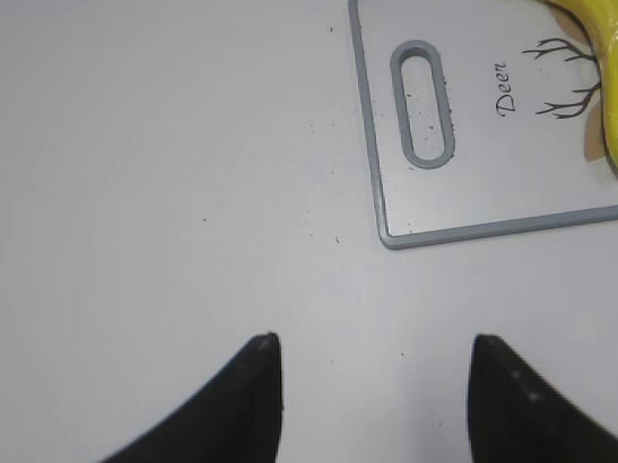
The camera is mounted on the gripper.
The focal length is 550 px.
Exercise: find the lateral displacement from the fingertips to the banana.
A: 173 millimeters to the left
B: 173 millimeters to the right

B: 173 millimeters to the right

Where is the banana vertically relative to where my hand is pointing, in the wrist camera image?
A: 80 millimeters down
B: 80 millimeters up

B: 80 millimeters up

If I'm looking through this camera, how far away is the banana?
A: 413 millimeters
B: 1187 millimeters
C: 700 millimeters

A: 413 millimeters

